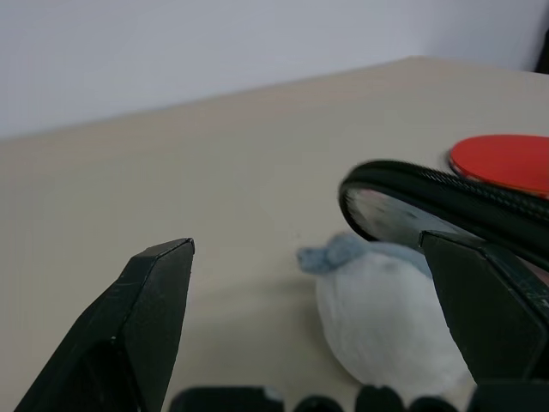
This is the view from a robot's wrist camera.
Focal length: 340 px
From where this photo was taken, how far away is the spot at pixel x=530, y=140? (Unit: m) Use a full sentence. The distance between the lens and the spot at pixel x=530, y=140 is 0.384 m.
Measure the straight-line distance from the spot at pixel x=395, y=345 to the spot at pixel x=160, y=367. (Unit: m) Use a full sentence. The direct distance between the spot at pixel x=395, y=345 and the spot at pixel x=160, y=367 works out to 0.093 m.
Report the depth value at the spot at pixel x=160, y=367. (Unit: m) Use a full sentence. The spot at pixel x=160, y=367 sits 0.073 m from the camera.
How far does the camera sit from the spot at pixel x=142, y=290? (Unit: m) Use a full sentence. The estimated depth of the spot at pixel x=142, y=290 from the camera is 0.068 m.
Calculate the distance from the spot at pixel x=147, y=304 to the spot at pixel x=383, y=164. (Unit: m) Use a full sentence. The segment joining the spot at pixel x=147, y=304 and the spot at pixel x=383, y=164 has a length of 0.085 m.
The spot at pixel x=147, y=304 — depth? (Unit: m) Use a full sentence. Seen from the camera, the spot at pixel x=147, y=304 lies at a depth of 0.069 m.
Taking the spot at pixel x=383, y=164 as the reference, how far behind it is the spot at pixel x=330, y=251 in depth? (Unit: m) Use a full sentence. Subtracting the depth of the spot at pixel x=383, y=164 from that of the spot at pixel x=330, y=251 gives 0.032 m.
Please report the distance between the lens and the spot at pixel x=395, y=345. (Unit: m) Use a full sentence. The scene depth at the spot at pixel x=395, y=345 is 0.130 m.
